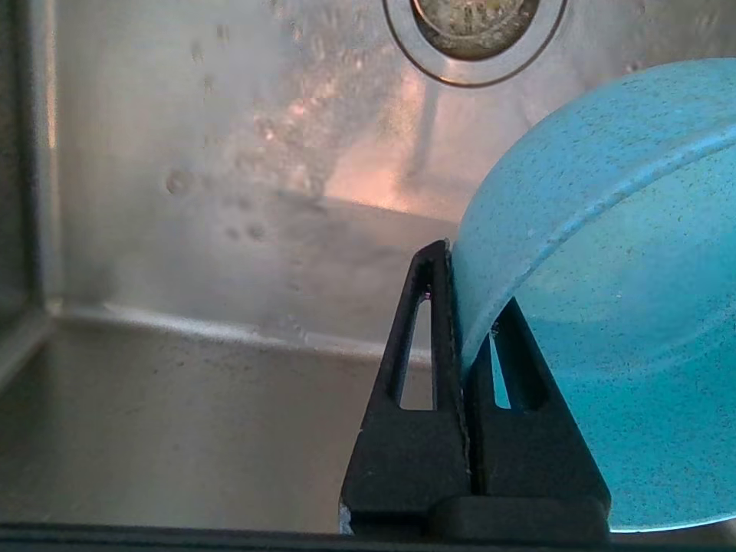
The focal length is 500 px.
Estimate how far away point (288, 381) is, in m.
0.34
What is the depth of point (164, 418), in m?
0.30
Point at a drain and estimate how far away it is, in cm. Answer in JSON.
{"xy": [471, 41], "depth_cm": 31.0}
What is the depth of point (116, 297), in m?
0.35
